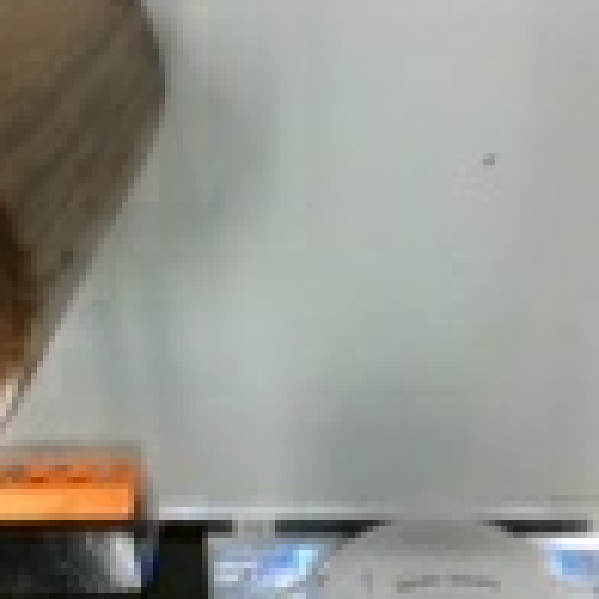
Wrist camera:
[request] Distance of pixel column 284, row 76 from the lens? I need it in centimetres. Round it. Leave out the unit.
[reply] 29
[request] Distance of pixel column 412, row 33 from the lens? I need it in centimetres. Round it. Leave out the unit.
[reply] 28
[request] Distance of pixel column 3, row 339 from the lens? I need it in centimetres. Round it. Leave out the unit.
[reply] 16
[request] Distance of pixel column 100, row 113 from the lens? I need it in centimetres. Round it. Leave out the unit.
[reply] 22
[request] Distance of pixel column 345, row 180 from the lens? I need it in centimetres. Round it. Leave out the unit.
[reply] 30
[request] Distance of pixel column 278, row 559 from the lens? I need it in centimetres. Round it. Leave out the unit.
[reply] 51
